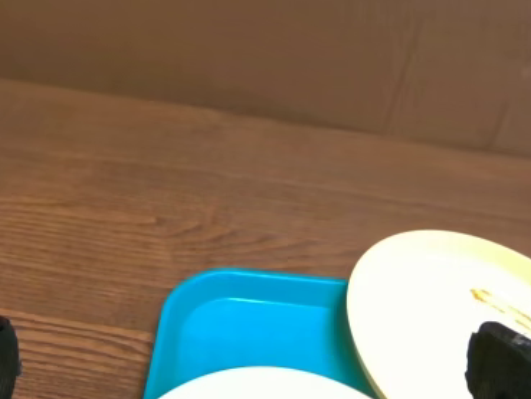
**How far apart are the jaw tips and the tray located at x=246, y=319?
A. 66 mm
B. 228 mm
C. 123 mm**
B. 228 mm

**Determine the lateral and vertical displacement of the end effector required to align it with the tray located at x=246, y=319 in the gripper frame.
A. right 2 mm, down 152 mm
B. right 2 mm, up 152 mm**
A. right 2 mm, down 152 mm

